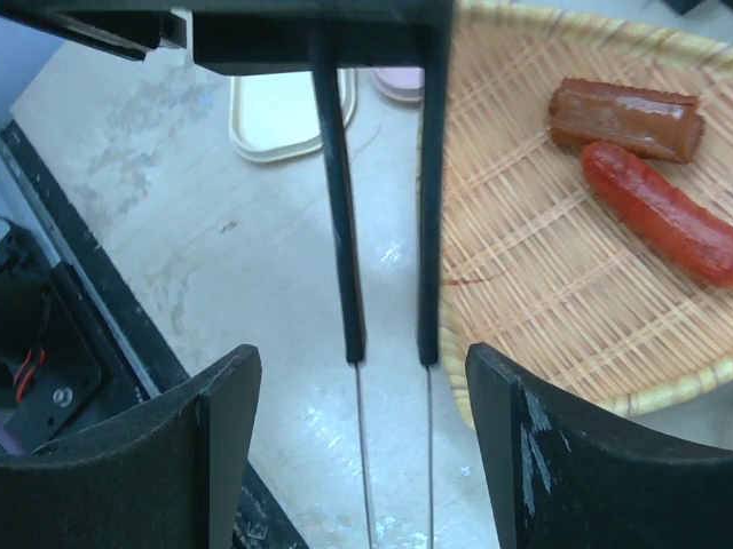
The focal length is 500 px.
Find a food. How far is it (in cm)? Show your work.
Position in the image: (706, 246)
Endpoints: (648, 241), (682, 193)
Span in the image = √((682 - 648)² + (241 - 193)²) = 59 px
Actual span ≈ 2.6 cm
Distance from the camera = focal length × actual span / span in the image = 500 × 2.6 / 59 = 22.0 cm
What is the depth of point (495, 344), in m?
0.250
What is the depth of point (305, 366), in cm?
31.4
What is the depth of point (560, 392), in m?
0.104
